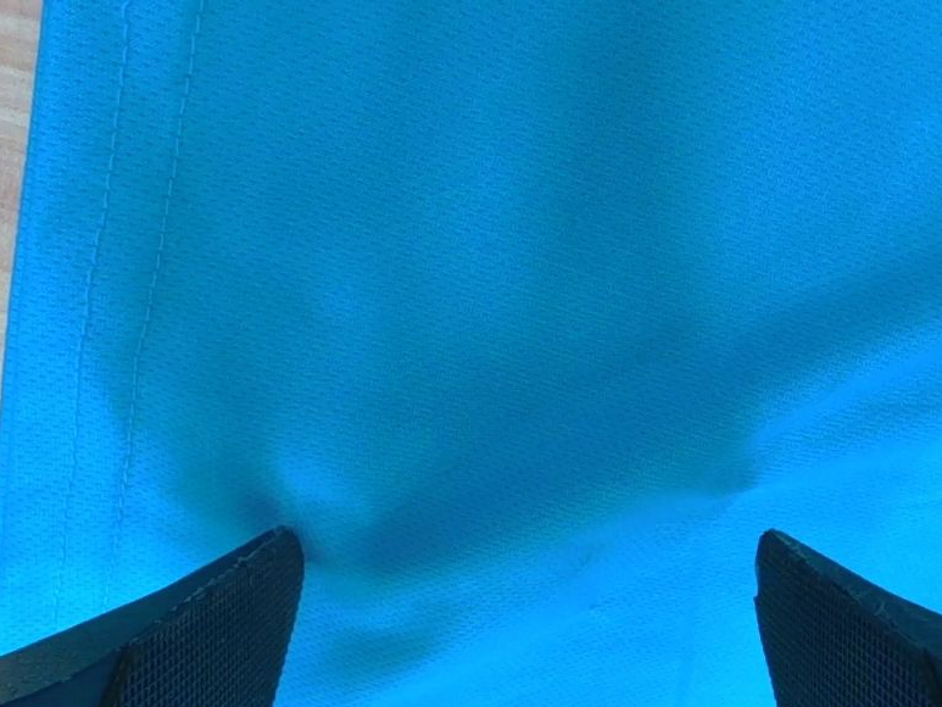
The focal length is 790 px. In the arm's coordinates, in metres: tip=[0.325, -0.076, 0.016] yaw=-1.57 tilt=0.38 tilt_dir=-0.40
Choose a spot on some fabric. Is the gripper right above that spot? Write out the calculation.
Fabric: pixel (538, 294)
Spot straight below the gripper: (518, 519)
Offset right in the picture ≈ 0.003 m
Offset up in the picture ≈ 0.047 m
Picture right, in the arm's axes = (cos(yaw), sin(yaw)) = (cos(-1.57), sin(-1.57)) = (0.001, -1.000)
Picture up, in the arm's axes = (-sin(yaw), cos(yaw)) = (1.000, 0.001)
Move = offset right × picture right + offset up × picture up = 0.003 × (0.001, -1.000) + 0.047 × (1.000, 0.001) = (0.047, -0.003) m
New position = tip + move = (0.325, -0.076) + (0.047, -0.003) = (0.372, -0.079) m
Length of the move = √(0.047² + (-0.003)²) = 0.047 m
Lined up (within 0.02 m)? 0.047 ≥ 0.02, so no
